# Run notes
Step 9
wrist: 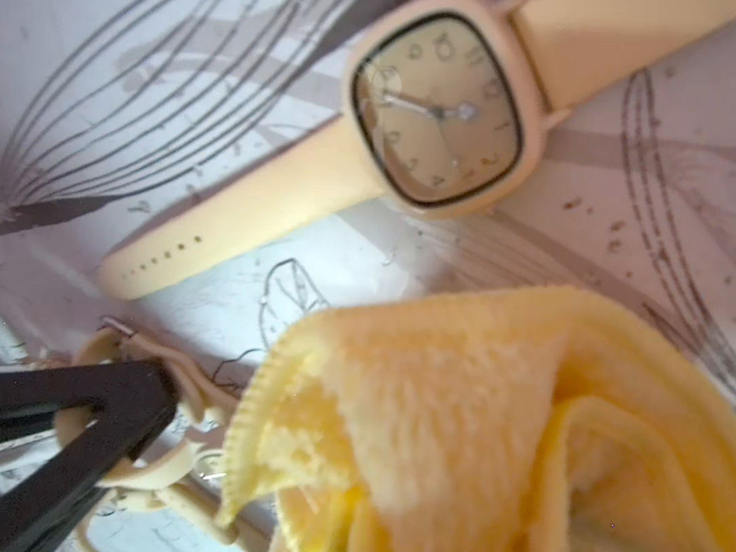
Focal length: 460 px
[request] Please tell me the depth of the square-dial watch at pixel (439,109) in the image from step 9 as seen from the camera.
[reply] 7 centimetres or so.
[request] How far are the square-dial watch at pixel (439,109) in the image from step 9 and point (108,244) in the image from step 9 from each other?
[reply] Around 12 centimetres.
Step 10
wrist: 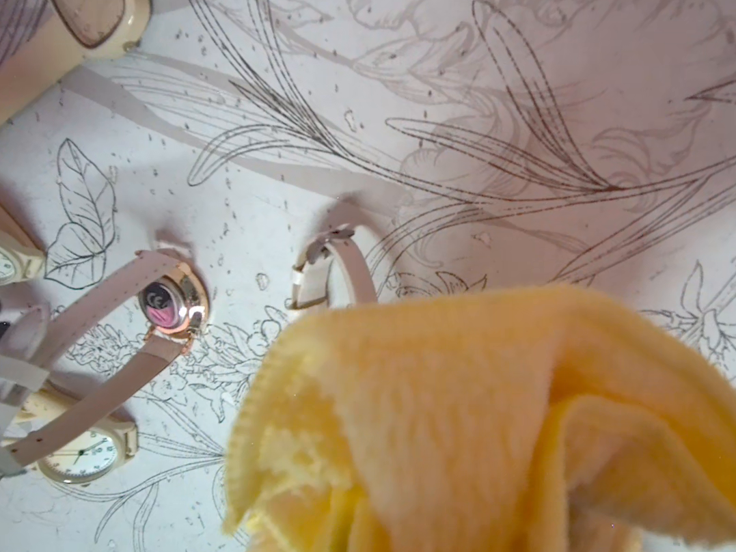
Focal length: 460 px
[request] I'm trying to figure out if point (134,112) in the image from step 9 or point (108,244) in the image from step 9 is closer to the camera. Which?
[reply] Point (134,112) in the image from step 9, by the look of it.
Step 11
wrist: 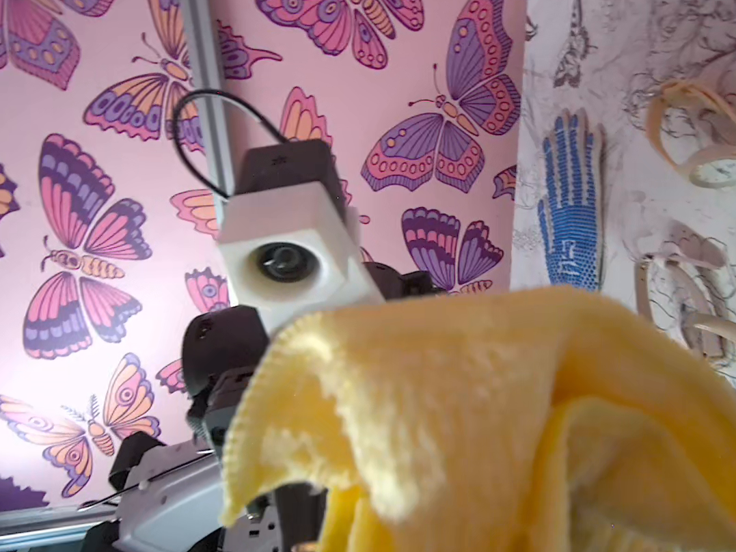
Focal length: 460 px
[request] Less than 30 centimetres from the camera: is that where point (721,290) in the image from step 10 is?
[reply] yes
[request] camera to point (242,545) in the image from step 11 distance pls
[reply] Maybe 44 centimetres.
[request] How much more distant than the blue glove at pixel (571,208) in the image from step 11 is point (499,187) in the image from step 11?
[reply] My estimate is 27 centimetres.
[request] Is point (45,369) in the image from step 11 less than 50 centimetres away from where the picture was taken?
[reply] no
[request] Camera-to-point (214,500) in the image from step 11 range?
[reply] The depth is 35 centimetres.
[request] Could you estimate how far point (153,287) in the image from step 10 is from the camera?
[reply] Depth: 20 centimetres.
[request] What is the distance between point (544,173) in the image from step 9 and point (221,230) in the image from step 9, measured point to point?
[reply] Best guess: 8 centimetres.
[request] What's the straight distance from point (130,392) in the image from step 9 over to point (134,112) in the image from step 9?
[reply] 8 centimetres or so.
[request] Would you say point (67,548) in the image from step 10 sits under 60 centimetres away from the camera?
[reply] yes
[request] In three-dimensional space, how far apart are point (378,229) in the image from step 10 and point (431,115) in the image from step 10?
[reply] The distance is about 4 centimetres.
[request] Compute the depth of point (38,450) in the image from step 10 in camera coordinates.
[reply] It's about 17 centimetres away.
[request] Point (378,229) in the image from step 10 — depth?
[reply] 16 centimetres from the camera.
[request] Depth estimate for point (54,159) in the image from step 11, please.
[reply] Estimated at 67 centimetres.
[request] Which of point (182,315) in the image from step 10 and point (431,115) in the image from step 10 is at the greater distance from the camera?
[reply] I think point (182,315) in the image from step 10.
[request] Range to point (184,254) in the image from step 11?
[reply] Somewhere near 72 centimetres.
